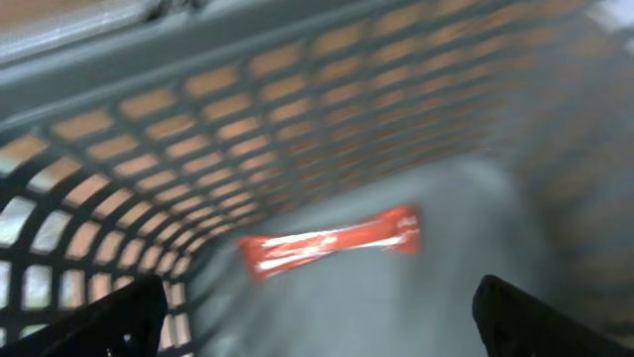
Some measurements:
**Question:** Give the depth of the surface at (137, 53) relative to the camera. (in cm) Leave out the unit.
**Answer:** 14.6

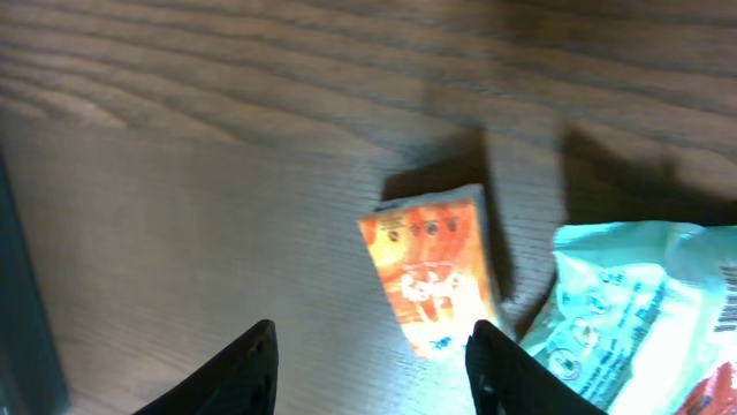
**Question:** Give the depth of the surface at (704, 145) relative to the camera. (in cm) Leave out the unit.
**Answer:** 13.8

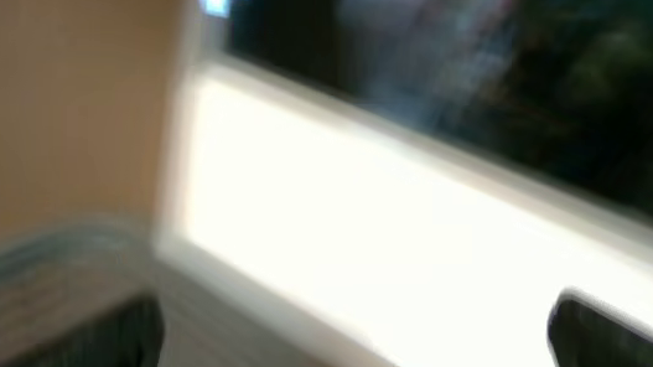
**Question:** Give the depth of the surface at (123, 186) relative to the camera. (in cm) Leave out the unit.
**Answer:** 76.2

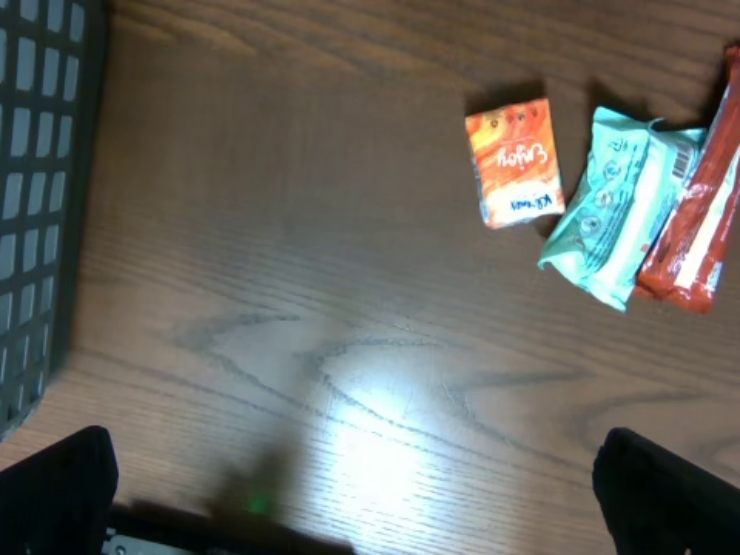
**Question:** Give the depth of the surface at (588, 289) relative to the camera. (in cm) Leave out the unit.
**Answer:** 34.8

